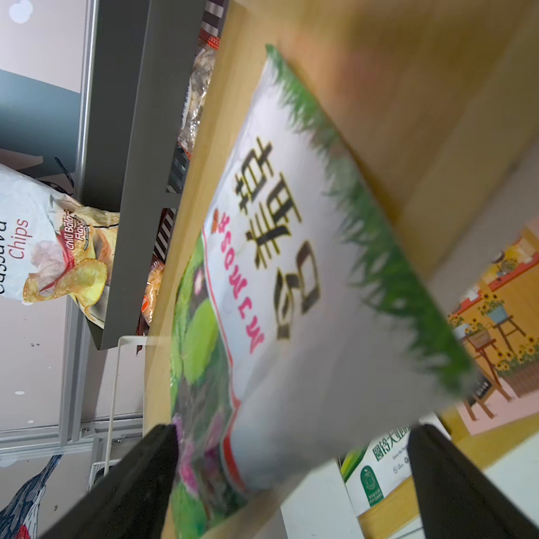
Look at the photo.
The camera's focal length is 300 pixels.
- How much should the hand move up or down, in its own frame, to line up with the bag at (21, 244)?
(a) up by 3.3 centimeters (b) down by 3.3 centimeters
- (b) down by 3.3 centimeters
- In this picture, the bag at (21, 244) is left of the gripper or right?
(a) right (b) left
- (b) left
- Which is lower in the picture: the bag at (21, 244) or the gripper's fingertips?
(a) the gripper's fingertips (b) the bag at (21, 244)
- (a) the gripper's fingertips
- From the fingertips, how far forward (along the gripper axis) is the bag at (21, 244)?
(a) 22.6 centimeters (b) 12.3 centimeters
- (a) 22.6 centimeters
